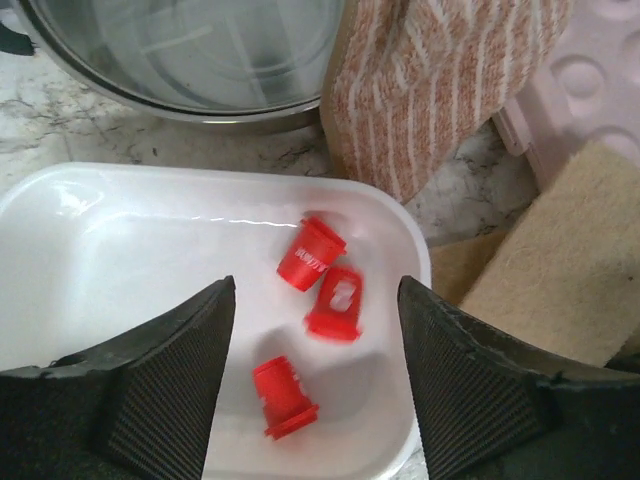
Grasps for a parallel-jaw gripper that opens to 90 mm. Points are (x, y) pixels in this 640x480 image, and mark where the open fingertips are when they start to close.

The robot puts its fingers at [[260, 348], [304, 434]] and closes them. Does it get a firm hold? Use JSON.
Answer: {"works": false, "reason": "blocked"}

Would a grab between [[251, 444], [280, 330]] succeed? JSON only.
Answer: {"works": false, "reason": "blocked"}

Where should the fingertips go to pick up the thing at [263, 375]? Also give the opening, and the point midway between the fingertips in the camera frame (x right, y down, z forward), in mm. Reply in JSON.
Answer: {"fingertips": [[246, 405], [320, 372]], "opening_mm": 51, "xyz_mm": [-25, 94, 252]}

